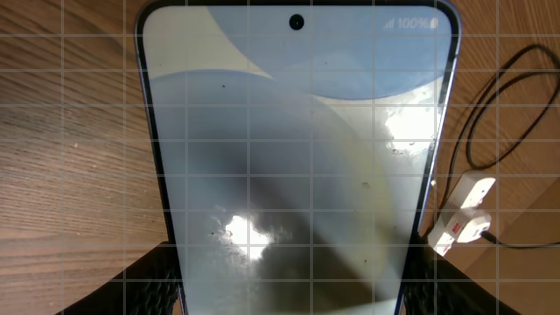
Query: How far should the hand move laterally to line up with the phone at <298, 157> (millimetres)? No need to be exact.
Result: right: 6 mm
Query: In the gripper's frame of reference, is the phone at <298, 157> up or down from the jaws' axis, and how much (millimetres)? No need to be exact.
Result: up: 38 mm
